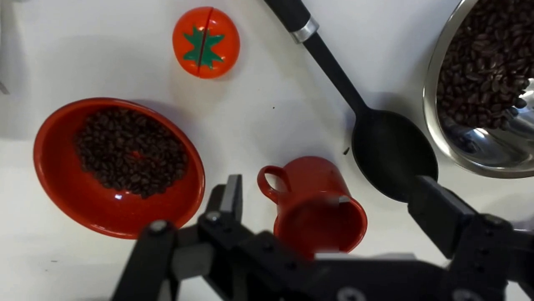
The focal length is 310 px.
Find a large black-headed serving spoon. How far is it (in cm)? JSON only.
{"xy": [392, 151], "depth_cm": 31.7}
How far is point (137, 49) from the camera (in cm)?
29.4
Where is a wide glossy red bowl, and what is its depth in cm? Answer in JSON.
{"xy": [92, 200], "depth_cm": 34.7}
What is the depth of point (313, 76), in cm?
30.9
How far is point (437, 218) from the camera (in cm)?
13.6
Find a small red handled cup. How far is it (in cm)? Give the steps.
Location: (315, 180)
Edges: (275, 219), (350, 195)
Span in pixels = √((350 − 275)² + (219 − 195)²) = 79 px
Real span ≈ 7.4 cm
Distance = focal length × real span ÷ span in pixels = 310 × 7.4 ÷ 79 = 29.0 cm
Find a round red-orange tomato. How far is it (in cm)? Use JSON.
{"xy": [206, 43], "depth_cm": 25.1}
